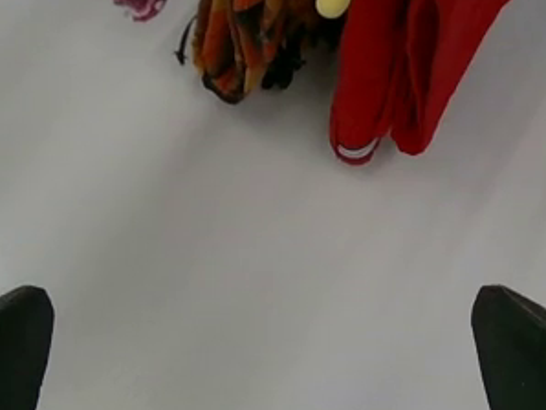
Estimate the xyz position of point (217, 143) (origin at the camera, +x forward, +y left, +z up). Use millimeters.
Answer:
(573, 44, 49)

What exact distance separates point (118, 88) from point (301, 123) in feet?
0.50

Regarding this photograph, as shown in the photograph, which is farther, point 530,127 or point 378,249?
point 530,127

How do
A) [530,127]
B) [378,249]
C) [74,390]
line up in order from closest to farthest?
1. [74,390]
2. [378,249]
3. [530,127]

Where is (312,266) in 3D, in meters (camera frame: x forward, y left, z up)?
(0.540, -0.030, -0.046)

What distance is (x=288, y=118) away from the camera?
58.6cm

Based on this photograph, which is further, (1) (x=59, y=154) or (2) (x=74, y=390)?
(1) (x=59, y=154)

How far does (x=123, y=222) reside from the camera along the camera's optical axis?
544mm

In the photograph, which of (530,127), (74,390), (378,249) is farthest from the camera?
(530,127)

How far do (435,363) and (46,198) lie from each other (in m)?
0.31

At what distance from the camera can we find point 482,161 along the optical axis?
583 mm

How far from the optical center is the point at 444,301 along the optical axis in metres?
0.54

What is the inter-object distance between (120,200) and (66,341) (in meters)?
0.11

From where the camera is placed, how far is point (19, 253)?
0.53 metres

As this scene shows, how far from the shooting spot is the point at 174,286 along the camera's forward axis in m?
0.53

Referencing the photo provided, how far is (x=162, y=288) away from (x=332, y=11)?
13.58 inches

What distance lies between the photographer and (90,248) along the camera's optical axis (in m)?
0.54

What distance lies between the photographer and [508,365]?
0.13 meters

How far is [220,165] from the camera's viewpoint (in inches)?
22.28

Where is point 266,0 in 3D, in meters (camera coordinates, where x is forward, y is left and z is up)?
(0.420, 0.004, 0.119)

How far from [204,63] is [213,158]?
0.268 ft

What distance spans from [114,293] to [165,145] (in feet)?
0.41
